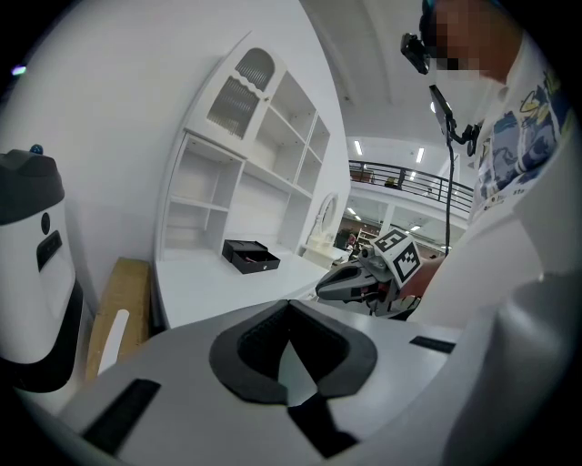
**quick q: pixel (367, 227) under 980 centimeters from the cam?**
yes

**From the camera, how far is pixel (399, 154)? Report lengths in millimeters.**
3477 millimeters

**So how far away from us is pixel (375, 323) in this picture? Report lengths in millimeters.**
62 millimeters

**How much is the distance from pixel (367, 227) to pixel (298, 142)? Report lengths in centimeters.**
506.3 centimeters

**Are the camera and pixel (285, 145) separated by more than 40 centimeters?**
yes

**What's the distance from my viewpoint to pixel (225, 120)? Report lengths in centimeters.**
45.7 centimeters

